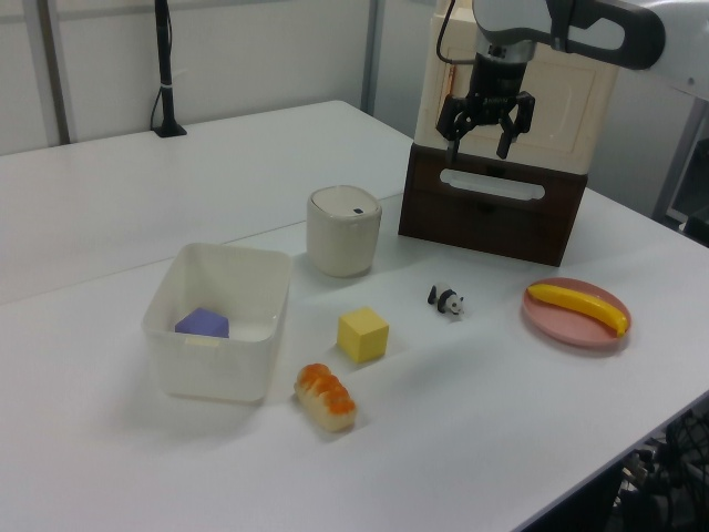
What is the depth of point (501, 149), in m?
1.088
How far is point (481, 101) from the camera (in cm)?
100.2
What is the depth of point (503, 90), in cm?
97.2
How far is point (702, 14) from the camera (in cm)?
65.1
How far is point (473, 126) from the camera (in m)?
1.018
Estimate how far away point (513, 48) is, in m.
0.928
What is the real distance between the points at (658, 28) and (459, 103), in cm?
35.5
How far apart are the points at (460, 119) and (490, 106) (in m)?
0.048
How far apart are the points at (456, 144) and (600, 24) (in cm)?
35.5
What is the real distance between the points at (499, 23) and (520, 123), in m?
0.294
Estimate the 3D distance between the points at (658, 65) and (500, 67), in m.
0.304
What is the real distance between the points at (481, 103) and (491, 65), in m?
0.063
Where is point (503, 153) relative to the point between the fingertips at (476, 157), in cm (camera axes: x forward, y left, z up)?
0.5, -4.4, 0.8
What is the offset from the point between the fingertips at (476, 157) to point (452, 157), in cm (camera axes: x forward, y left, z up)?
-2.5, 4.2, -0.4
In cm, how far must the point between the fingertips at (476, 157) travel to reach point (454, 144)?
5.8
